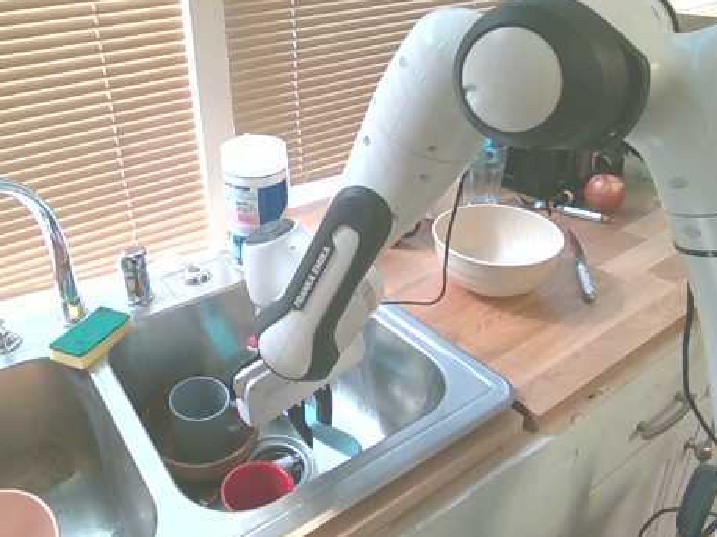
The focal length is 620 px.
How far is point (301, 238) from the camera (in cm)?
75.6
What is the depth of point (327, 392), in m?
0.882
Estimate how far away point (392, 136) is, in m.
0.563
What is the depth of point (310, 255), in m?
0.614
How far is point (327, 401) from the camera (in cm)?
88.6
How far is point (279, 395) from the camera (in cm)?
82.3
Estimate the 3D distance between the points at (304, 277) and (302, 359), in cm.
9.3
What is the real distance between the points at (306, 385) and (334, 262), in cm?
31.6
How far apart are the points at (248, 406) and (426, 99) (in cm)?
47.7
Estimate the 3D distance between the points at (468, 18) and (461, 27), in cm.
1.5
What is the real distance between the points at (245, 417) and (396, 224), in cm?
38.7
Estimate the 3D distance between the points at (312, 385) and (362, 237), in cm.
35.8
